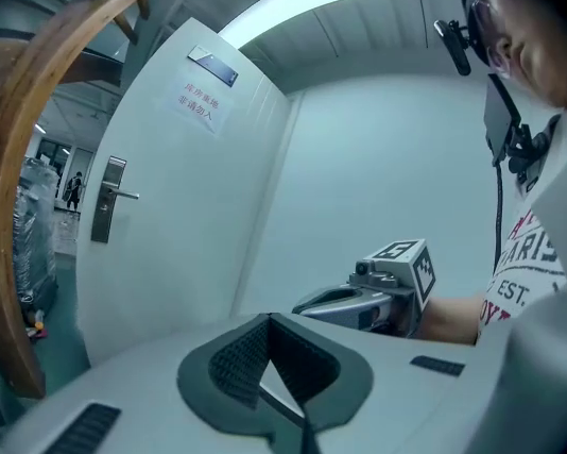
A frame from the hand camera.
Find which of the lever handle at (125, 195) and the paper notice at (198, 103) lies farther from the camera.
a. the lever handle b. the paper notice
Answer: b
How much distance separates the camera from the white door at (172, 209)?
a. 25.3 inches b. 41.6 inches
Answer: a
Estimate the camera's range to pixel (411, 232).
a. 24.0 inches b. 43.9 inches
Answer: a
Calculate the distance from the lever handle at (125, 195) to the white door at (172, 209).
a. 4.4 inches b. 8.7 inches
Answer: b
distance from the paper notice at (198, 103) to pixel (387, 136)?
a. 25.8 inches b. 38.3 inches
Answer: b
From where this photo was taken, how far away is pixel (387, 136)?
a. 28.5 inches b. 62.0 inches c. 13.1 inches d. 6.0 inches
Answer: a
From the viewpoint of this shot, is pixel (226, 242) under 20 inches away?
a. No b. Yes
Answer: a
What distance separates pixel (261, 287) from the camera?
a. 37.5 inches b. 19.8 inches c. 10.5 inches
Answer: a
